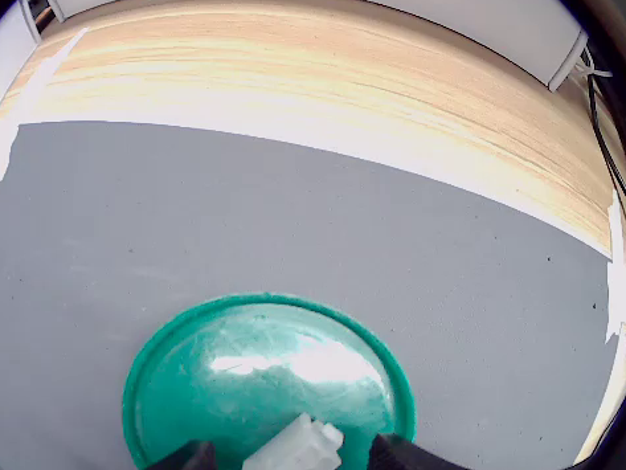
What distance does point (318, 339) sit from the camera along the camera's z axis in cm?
9.8

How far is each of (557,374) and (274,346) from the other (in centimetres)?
11.6

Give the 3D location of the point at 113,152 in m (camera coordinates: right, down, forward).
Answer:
(-0.072, -0.031, 0.115)

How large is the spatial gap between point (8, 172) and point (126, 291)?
0.341 feet

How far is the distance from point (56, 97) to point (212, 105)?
0.094 metres

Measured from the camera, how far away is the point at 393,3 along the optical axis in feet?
0.452

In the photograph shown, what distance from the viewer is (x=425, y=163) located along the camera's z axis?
0.119 metres

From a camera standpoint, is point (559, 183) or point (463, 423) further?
point (559, 183)

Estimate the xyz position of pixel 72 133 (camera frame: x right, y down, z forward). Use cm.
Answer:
(-9.9, -4.5, 11.8)

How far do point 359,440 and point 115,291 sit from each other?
87mm

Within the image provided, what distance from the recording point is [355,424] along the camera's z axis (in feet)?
0.304

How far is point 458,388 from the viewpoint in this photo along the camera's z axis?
0.099 meters

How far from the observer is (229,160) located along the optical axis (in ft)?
0.379

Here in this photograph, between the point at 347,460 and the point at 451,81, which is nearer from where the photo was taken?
the point at 347,460

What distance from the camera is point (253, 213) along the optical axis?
0.111 metres

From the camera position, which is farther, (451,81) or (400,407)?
(451,81)

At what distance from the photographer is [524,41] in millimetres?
117
